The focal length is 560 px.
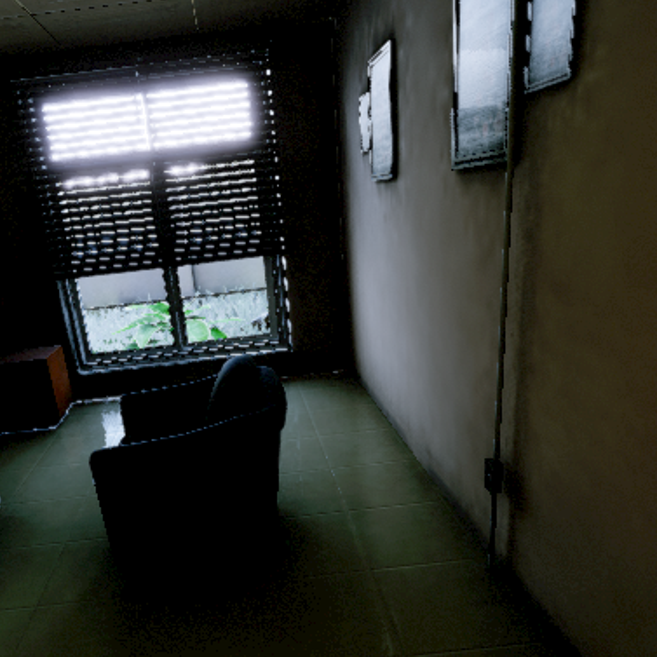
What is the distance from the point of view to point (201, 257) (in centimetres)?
481

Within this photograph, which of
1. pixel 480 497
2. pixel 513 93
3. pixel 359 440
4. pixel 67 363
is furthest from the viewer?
pixel 67 363

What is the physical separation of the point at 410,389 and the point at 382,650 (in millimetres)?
1744

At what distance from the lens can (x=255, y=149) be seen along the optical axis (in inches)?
184

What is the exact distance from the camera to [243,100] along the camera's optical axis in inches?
181

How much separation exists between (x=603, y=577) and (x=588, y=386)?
57cm

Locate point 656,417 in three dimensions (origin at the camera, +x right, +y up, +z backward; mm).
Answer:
(785, -231, -1488)

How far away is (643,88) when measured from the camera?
1497 millimetres

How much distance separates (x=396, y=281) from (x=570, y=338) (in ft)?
5.99

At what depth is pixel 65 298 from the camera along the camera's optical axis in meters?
4.66

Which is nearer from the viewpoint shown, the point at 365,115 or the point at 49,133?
the point at 365,115

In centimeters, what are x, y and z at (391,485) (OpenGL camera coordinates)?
(34, -90, -315)

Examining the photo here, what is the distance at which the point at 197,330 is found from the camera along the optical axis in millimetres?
6688

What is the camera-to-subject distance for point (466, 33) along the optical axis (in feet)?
7.74

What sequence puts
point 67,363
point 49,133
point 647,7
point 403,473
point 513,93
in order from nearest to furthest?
point 647,7
point 513,93
point 403,473
point 49,133
point 67,363

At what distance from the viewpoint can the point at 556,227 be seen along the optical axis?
1869mm

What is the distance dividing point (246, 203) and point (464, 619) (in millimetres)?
3616

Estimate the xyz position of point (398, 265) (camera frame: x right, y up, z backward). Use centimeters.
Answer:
(39, 35, -353)

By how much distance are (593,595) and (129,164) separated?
4228 millimetres

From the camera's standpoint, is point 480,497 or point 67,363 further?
point 67,363

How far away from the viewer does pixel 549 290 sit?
1.92 m

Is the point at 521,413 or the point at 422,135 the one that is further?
the point at 422,135

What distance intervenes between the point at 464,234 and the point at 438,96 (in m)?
0.66
